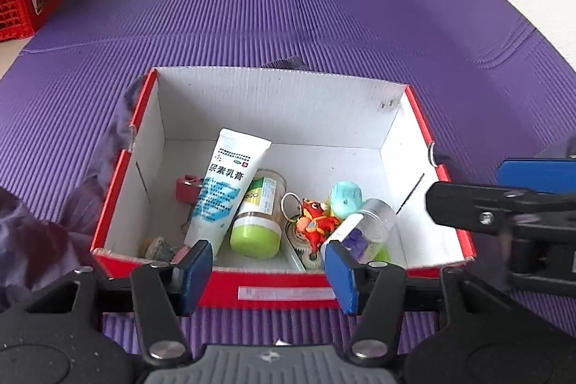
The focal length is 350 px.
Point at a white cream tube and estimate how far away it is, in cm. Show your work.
Location: (229, 190)
Edges: (202, 184), (242, 198)
Size in pixels = sqrt((242 - 202)**2 + (198 - 184)**2) = 42 px
True size ~ 4.0 cm
Distance from the camera = focal length * true size / size in pixels = 350 * 4.0 / 42 = 33.3 cm
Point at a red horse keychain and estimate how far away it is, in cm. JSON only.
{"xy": [314, 222], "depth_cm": 32.1}
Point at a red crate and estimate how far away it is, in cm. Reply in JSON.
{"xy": [19, 1], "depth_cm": 57.3}
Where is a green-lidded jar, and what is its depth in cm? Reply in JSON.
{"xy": [257, 220], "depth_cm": 30.8}
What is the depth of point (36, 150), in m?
0.403
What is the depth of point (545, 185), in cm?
12.9
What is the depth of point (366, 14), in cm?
75.0
